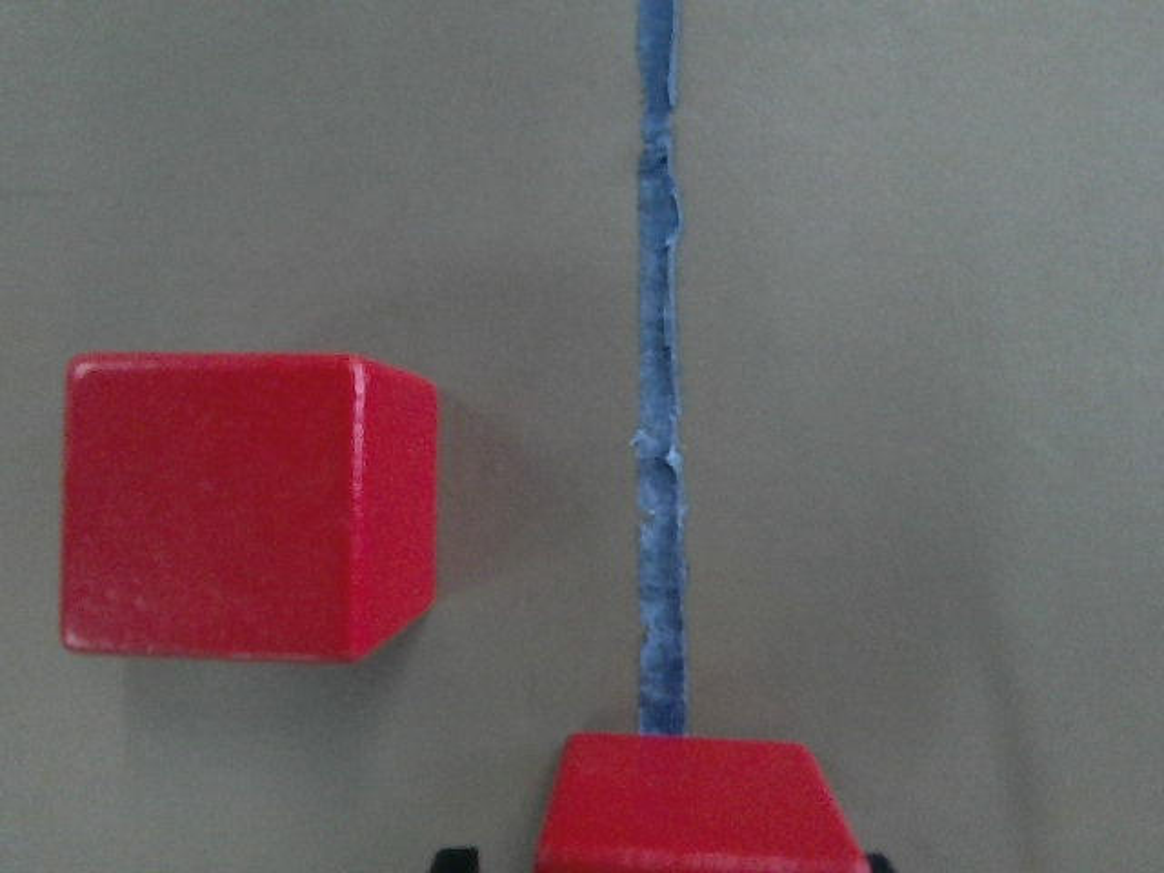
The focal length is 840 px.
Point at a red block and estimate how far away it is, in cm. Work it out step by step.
Pixel: (692, 804)
Edge pixels: (550, 802), (837, 802)
Apparent size = 837 - 550 = 287 px
True size ~ 4.9 cm
Depth = focal length * true size / apparent size = 840 * 4.9 / 287 = 14.3 cm
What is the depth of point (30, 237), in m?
0.188
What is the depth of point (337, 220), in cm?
18.3
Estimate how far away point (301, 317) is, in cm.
18.3
